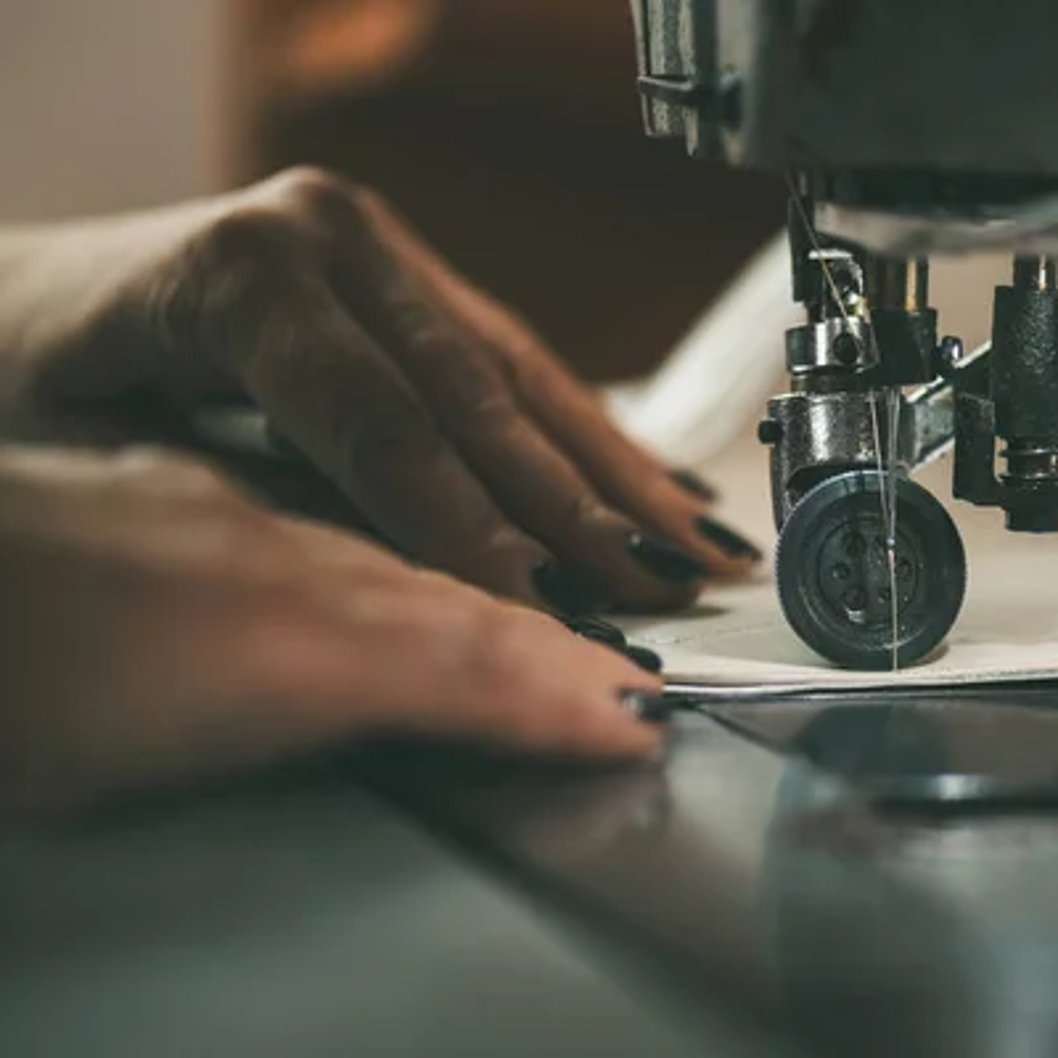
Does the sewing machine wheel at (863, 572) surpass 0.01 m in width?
Yes.
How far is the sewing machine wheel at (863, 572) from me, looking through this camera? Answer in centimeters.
Roughly 39.4 cm.
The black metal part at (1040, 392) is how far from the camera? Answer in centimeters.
The camera is 38.7 cm from the black metal part at (1040, 392).
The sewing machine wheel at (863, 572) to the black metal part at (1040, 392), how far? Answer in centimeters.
Around 3.5 cm.
